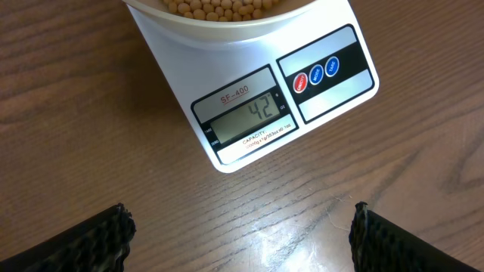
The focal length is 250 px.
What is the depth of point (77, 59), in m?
0.195
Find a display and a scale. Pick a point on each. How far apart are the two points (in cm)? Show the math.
Display: pixel (259, 110), depth ≈ 19.1 cm
Scale: pixel (261, 88), depth ≈ 18.9 cm
Difference in the image plane ≈ 1.7 cm
Depth difference = 19.1 - 18.9 = 0.2 cm
Straight-line distance = √(difference in the image plane² + depth difference²) = √(1.7² + 0.2²) = 1.7 cm
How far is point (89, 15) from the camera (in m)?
0.195
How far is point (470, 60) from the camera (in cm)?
22.5
